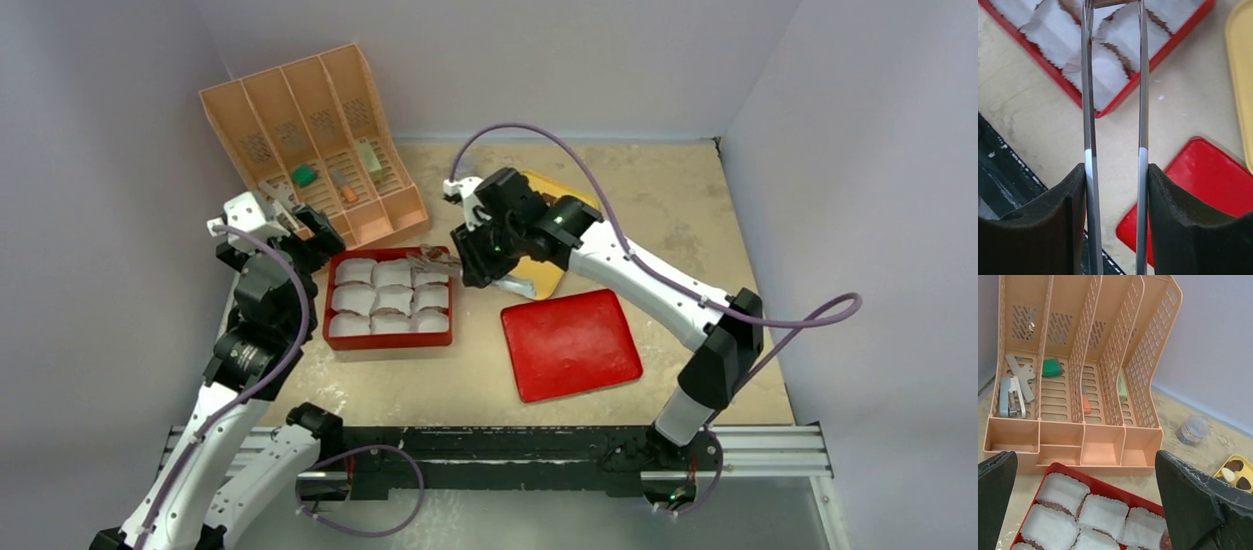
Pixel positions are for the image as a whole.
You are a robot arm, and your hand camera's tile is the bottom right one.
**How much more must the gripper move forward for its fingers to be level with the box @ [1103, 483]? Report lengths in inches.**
4.7

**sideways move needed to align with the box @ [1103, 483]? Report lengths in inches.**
0.7 to the right

